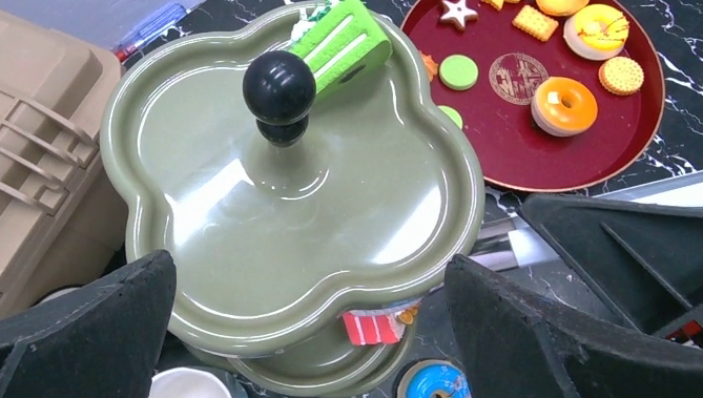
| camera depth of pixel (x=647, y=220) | 21.4 cm |
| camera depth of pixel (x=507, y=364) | 10.4 cm |
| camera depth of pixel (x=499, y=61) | 55.9 cm |
